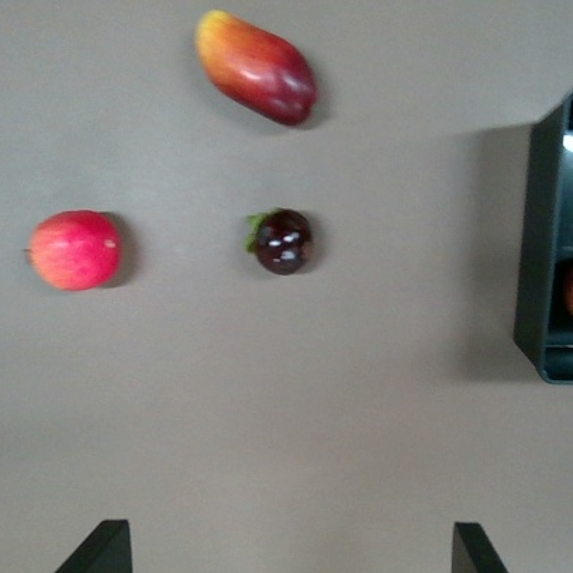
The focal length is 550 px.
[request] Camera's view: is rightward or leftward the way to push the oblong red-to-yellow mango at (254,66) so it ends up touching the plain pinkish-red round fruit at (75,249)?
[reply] leftward
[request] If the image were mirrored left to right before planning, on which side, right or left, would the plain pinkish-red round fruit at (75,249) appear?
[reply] right
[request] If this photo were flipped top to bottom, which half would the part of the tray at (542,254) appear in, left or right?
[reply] right
